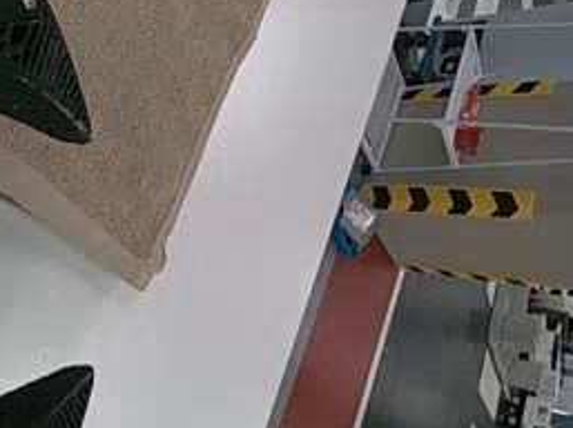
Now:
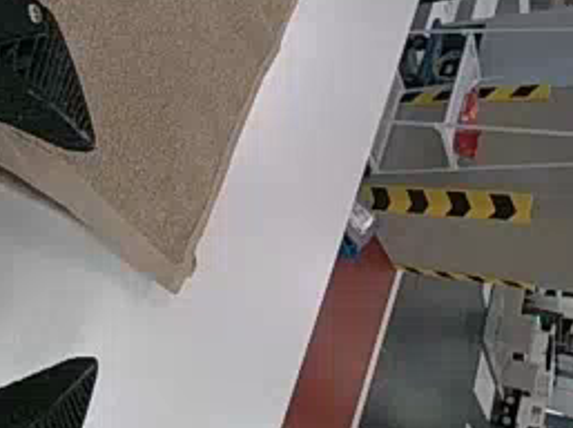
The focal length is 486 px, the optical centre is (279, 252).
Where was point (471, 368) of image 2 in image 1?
[476, 368]
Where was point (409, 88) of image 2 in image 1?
[409, 85]
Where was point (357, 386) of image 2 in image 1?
[360, 386]
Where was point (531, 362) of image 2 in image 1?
[537, 361]
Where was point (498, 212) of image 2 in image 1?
[500, 210]
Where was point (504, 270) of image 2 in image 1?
[507, 271]
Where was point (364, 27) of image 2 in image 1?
[350, 17]
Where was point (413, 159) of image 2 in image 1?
[414, 157]
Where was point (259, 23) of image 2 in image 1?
[233, 9]
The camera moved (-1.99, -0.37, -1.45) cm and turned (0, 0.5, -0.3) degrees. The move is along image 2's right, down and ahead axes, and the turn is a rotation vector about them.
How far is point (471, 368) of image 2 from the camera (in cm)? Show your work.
Same point in image 1: (476, 368)
Lens distortion: small
Without the rotation = (476, 368) rotated by (0, -0.5, 0.3) degrees = (470, 369)
Disparity in x = 470 - 471 = -1 px, too small to triangulate
Depth by eye ≈ 573.8 cm
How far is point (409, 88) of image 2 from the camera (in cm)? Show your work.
Same point in image 1: (409, 85)
Lens distortion: small
Without the rotation = (409, 85) rotated by (0, -0.5, 0.3) degrees = (405, 86)
Disparity in x = 405 - 409 = -4 px, too small to triangulate
Depth by eye ≈ 266.7 cm
